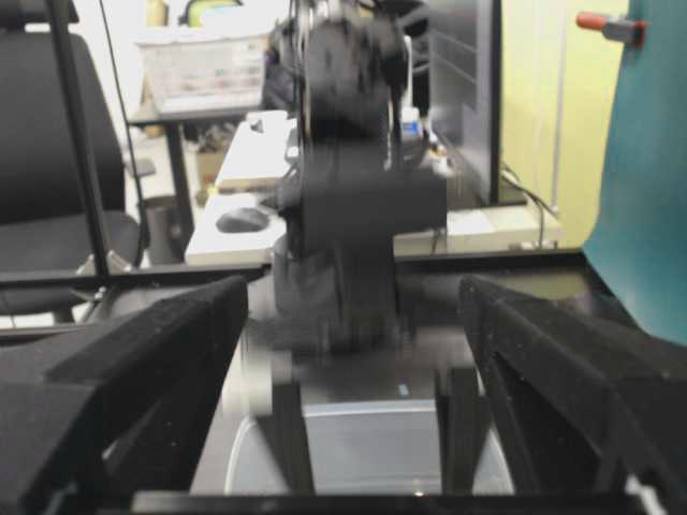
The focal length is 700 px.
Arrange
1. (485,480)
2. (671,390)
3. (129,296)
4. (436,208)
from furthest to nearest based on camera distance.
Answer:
(129,296) > (485,480) > (436,208) > (671,390)

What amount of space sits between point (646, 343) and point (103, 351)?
0.078 meters

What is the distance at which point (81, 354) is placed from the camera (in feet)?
0.310

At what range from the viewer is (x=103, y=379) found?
0.298 ft

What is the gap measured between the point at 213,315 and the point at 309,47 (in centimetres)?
26.2

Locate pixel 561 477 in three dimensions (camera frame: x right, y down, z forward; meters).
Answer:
(0.037, 0.035, 0.115)

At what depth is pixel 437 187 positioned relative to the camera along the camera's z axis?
0.298 metres

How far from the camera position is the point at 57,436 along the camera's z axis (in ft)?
0.260

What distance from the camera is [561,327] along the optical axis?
0.112 meters

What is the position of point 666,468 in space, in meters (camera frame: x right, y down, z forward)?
(0.038, 0.023, 0.081)

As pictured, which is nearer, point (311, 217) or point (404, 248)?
point (311, 217)

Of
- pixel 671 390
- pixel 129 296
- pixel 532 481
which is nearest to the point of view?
pixel 671 390

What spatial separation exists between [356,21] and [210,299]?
27.3cm

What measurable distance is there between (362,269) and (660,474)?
0.246m

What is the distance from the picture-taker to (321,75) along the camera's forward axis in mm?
367

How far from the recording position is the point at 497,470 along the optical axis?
455mm

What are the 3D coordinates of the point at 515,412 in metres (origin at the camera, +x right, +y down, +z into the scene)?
(0.033, 0.027, 0.130)

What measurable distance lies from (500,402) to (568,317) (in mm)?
26

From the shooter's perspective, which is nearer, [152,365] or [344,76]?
[152,365]

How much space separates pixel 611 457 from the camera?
0.095 meters

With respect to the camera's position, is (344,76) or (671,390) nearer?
(671,390)

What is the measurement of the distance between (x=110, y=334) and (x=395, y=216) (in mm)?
208

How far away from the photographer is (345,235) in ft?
1.006
